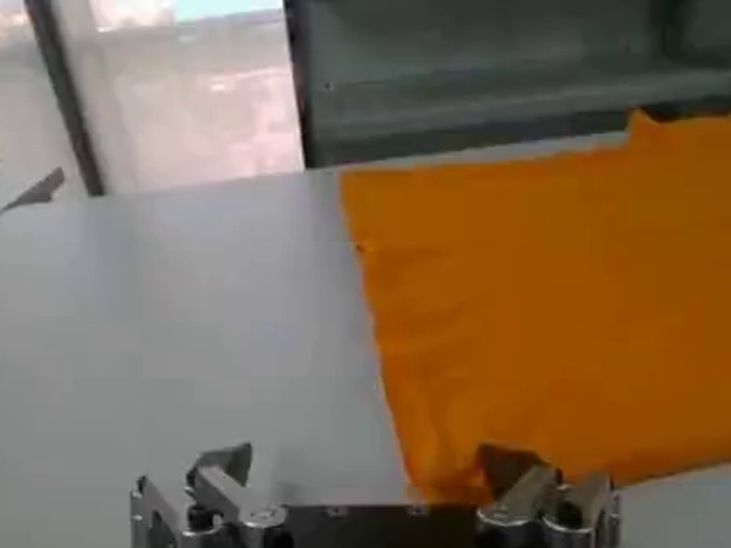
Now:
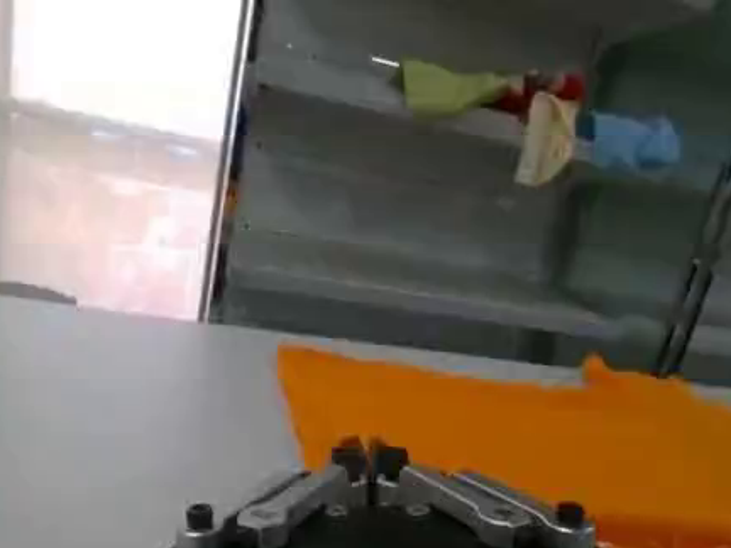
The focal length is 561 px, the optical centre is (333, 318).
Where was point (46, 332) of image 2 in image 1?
[174, 206]
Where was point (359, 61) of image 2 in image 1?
out of view
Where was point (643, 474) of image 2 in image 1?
[648, 201]
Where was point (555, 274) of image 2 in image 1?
[665, 40]
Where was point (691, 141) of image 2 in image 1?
out of view
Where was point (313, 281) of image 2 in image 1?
[395, 120]
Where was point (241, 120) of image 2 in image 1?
out of view
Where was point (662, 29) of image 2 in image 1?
out of view
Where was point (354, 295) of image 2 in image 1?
[437, 122]
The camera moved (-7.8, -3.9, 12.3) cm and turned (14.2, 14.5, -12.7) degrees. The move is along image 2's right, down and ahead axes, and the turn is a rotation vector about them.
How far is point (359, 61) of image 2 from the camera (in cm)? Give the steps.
Same point in image 1: out of view, so can't triangulate
Depth: about 133.7 cm
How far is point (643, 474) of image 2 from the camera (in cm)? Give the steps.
Same point in image 1: (648, 201)
Lens distortion: small
Corrected for the turn = (648, 201) rotated by (-14.2, -14.5, 12.7) degrees = (482, 395)
Shift in x = 482 - 643 = -161 px
Pixels from centre = 482 - 333 = 149 px
Depth = (focal length * move right - pixels from centre * move ahead) / shift = (561 * (-7.8) - 149 * 12.3) / (-161) = (-4375.8 - 1832.7) / (-161) = -6208.5 / (-161) = 38.6 cm
